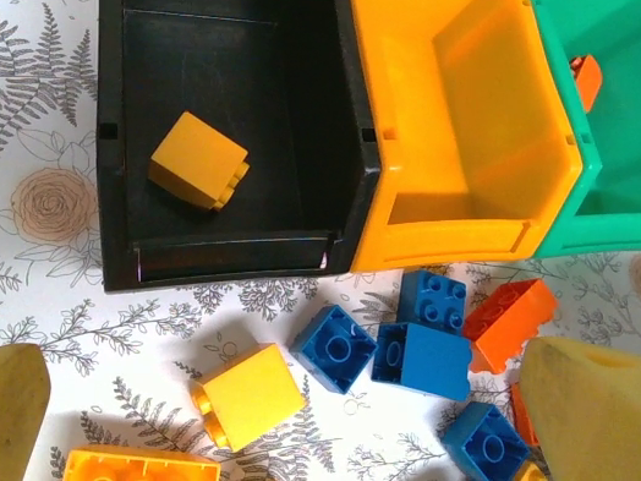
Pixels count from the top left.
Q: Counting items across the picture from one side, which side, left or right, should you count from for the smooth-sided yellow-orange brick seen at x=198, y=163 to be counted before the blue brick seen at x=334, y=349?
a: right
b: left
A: b
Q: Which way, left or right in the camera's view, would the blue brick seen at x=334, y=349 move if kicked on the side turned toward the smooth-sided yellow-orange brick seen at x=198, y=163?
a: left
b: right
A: b
